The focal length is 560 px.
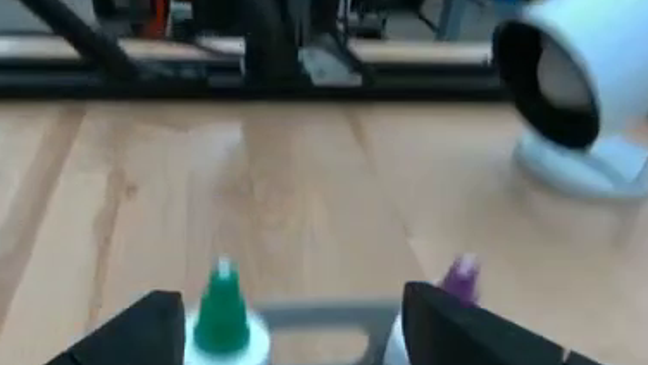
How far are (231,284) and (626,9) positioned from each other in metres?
0.344

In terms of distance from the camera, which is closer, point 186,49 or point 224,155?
point 224,155

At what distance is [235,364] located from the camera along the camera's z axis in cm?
14.1

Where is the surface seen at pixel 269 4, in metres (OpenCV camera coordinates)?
(-0.023, -0.074, 0.234)

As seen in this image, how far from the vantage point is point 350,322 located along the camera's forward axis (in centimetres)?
19.4

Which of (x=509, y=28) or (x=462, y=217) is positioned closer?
(x=462, y=217)

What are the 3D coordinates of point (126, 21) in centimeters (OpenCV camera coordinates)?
(-10.6, -8.7, 29.4)

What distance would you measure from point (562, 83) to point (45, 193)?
0.367m

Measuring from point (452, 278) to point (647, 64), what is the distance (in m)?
0.300

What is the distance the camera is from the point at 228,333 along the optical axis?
14.1 cm

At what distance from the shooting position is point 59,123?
454mm

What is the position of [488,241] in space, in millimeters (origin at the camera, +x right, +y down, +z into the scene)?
(104, 39, 376)

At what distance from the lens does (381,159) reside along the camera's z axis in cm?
45.6

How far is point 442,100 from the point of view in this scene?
0.567 meters

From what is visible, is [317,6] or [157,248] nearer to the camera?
[317,6]

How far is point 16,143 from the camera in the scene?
418 millimetres

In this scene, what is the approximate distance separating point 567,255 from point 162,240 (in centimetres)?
25.3

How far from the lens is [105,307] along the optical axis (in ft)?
0.929

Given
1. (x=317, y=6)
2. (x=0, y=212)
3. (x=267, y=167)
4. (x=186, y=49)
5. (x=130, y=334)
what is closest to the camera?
(x=130, y=334)

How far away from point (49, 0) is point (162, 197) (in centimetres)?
21.9

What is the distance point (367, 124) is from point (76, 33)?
26.8cm

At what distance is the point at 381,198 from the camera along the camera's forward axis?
0.406 metres

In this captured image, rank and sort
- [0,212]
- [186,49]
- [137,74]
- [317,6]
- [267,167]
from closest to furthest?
[317,6] < [0,212] < [267,167] < [137,74] < [186,49]
